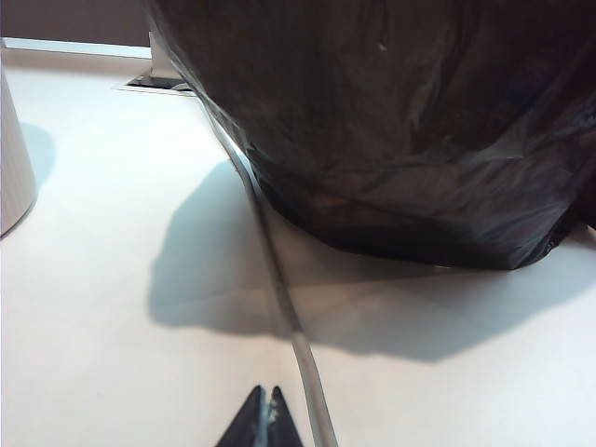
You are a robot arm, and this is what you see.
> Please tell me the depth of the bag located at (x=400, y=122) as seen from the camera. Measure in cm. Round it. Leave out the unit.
15
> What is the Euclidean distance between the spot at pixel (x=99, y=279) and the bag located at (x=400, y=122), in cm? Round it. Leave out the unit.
23
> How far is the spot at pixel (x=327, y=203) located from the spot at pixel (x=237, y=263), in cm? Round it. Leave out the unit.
9
